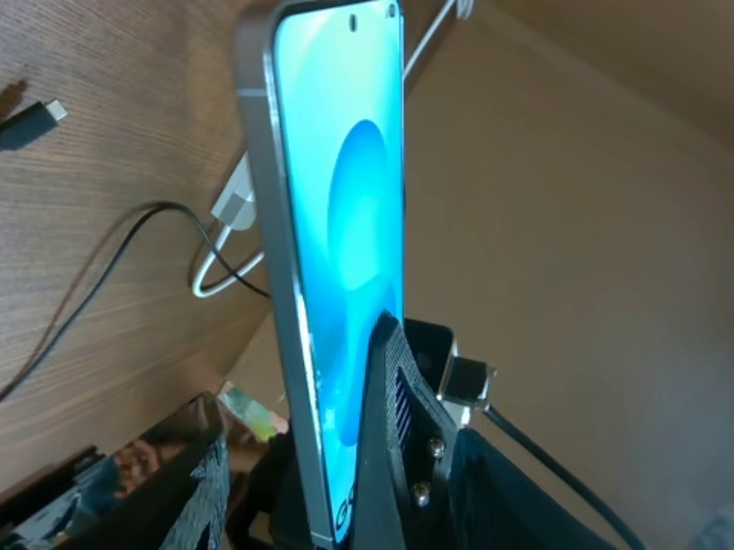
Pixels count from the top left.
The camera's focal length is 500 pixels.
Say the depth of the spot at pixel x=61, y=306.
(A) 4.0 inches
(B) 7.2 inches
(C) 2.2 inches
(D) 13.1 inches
D
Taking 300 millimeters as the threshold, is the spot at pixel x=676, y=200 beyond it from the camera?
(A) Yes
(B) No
A
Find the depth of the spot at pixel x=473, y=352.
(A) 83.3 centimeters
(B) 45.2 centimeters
A
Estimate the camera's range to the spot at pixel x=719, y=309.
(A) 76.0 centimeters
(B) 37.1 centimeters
A
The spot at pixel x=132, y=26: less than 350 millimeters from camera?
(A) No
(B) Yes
B
